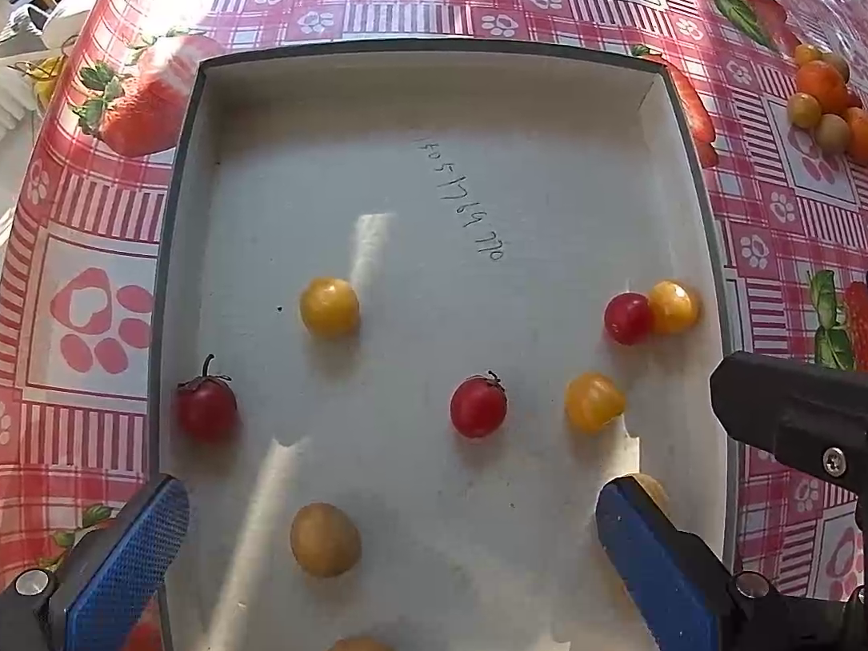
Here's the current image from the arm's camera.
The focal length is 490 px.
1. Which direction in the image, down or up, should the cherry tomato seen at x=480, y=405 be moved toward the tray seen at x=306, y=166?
up
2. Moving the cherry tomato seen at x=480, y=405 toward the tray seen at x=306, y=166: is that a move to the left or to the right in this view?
left
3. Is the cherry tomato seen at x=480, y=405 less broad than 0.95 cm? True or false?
false
